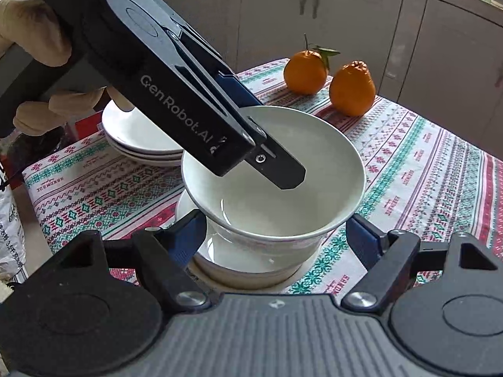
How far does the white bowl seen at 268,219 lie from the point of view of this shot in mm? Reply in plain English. Depth: 178 mm.
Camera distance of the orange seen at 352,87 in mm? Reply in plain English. The orange seen at 352,87 sits about 455 mm away.
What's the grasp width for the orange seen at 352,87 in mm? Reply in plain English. I'd say 79 mm.
